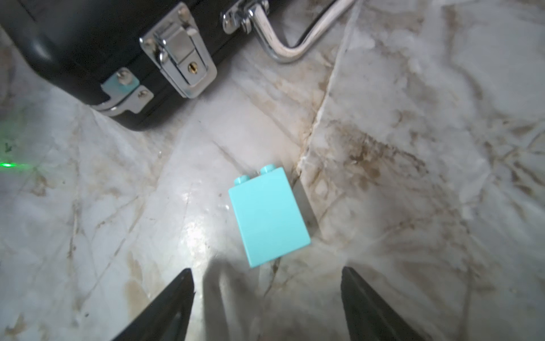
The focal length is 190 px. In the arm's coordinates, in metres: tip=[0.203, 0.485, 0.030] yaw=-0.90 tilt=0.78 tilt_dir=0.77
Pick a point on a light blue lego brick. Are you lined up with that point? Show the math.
Light blue lego brick: at (271, 224)
Going straight down, the gripper lands at: (271, 275)
Error right in the picture ≈ 0.001 m
Error up in the picture ≈ 0.024 m
Picture right, in the arm's axes = (cos(yaw), sin(yaw)) = (cos(-0.90), sin(-0.90)) = (0.622, -0.783)
Picture up, in the arm's axes = (-sin(yaw), cos(yaw)) = (0.783, 0.622)
Move = error right · picture right + error up · picture up = 0.001 · (0.622, -0.783) + 0.024 · (0.783, 0.622) = (0.019, 0.014) m
New position = tip + move = (0.203, 0.485) + (0.019, 0.014) = (0.222, 0.499) m
Length of the move = √(0.019² + 0.014²) = 0.024 m
Lined up (within 0.02 m)? 0.024 ≥ 0.02, so no
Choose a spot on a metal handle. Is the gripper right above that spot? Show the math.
Metal handle: at (284, 53)
Going straight down, the gripper lands at: (271, 275)
Error right in the picture ≈ 0.010 m
Error up in the picture ≈ 0.122 m
Picture right, in the arm's axes = (cos(yaw), sin(yaw)) = (cos(-0.90), sin(-0.90)) = (0.622, -0.783)
Picture up, in the arm's axes = (-sin(yaw), cos(yaw)) = (0.783, 0.622)
Move = error right · picture right + error up · picture up = 0.010 · (0.622, -0.783) + 0.122 · (0.783, 0.622) = (0.102, 0.068) m
New position = tip + move = (0.203, 0.485) + (0.102, 0.068) = (0.305, 0.553) m
Length of the move = √(0.102² + 0.068²) = 0.123 m
Lined up (within 0.02 m)? 0.123 ≥ 0.02, so no
